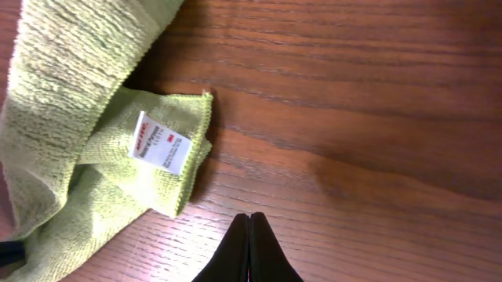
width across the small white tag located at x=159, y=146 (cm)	2.0
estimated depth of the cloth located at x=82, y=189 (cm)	16.9
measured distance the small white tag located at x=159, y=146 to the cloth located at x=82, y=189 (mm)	83
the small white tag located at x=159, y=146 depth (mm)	128
